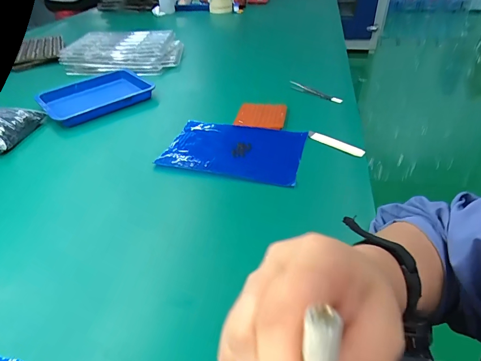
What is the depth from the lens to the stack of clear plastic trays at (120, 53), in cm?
88.3
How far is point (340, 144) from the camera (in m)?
0.51
